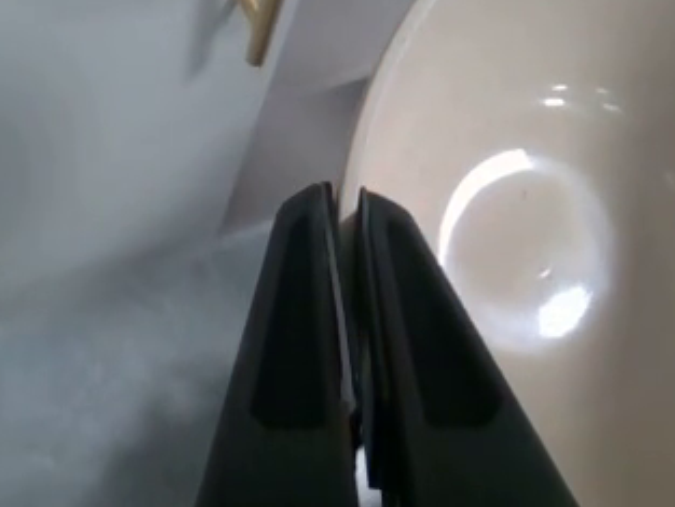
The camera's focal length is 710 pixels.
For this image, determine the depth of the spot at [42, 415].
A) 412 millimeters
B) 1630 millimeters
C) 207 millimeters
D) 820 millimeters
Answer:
D
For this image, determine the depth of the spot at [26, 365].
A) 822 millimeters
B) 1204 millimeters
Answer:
A
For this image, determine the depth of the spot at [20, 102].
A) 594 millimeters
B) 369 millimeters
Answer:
B
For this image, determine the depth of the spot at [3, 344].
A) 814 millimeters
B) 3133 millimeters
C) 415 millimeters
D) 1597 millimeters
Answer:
A
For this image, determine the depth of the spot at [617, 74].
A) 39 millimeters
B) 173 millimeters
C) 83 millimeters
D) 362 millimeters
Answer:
B
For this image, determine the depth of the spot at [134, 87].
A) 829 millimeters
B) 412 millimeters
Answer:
B
